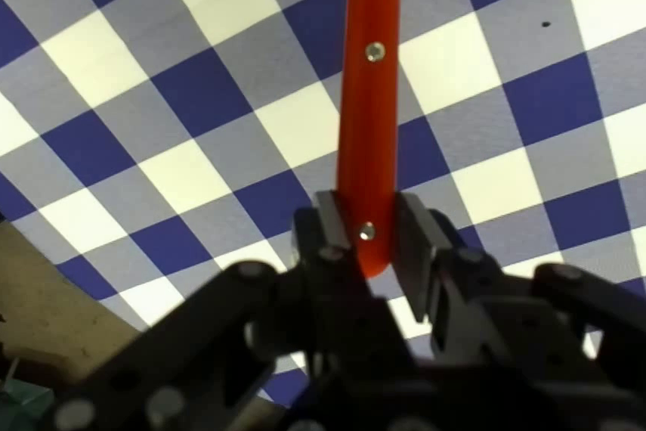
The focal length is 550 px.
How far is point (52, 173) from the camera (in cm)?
35.2
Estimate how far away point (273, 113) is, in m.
0.31
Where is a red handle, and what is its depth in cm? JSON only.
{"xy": [368, 110], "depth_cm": 15.5}
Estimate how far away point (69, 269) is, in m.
0.40
